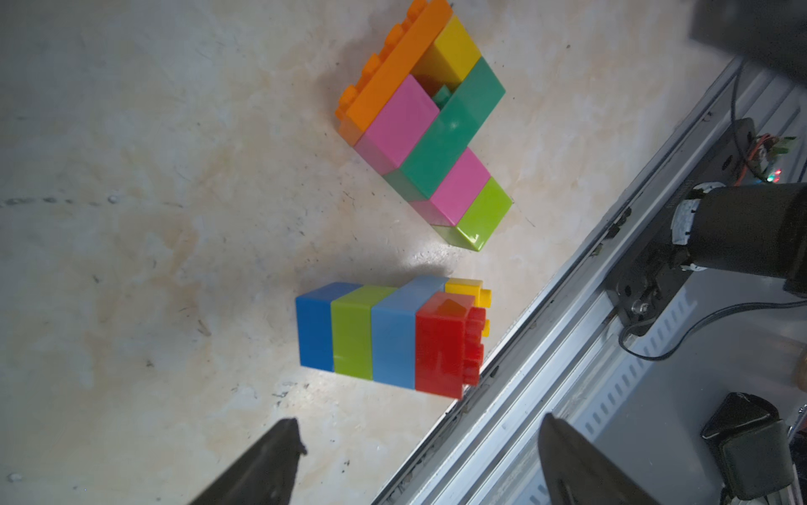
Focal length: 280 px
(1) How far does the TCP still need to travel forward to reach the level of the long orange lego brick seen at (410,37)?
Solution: about 76 millimeters
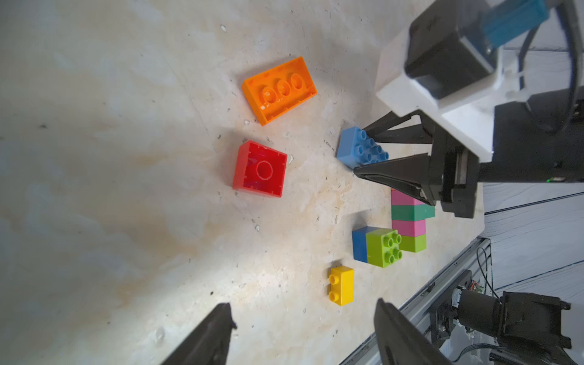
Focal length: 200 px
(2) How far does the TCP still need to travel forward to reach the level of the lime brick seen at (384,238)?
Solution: about 104 millimeters
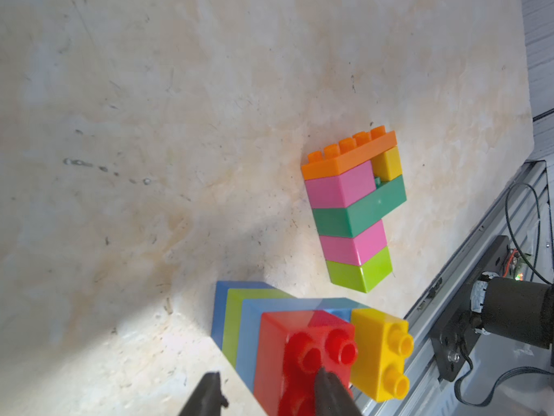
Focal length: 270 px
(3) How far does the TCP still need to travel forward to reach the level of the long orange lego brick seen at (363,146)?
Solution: about 104 millimeters
